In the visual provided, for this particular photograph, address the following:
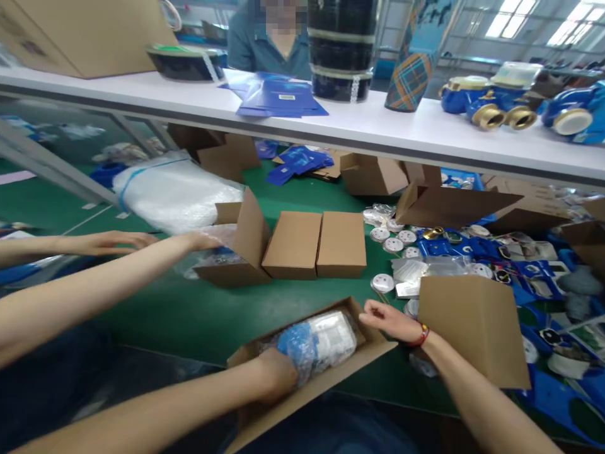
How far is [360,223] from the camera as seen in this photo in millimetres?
550

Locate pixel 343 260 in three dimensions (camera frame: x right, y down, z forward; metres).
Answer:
(0.104, 0.110, 0.478)

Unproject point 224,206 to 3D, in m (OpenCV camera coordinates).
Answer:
(-0.198, -0.071, 0.566)

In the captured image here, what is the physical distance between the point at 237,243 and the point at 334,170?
681 mm

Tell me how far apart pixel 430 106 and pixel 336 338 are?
67.0 cm

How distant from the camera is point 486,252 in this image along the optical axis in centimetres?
55.5

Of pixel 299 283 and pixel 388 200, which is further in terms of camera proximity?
pixel 388 200

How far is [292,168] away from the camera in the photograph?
3.092 feet

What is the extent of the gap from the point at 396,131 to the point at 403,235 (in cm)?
49.3

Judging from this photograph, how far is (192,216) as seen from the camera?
733mm

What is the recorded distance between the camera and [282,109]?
1.049 feet

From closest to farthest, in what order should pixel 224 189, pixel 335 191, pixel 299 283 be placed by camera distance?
pixel 299 283 → pixel 224 189 → pixel 335 191

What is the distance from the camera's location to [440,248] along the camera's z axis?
1.826 feet

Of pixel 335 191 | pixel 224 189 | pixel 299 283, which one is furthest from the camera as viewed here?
pixel 335 191

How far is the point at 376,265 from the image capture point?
0.609 metres

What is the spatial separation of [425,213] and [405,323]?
0.479 metres

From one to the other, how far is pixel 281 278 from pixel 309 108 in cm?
52.4

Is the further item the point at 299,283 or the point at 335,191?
the point at 335,191

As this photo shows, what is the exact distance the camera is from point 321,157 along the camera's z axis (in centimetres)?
90.8

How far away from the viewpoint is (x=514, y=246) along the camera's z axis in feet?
1.688

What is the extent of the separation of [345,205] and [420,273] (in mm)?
440

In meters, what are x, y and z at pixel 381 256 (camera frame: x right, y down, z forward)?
(0.269, 0.132, 0.627)
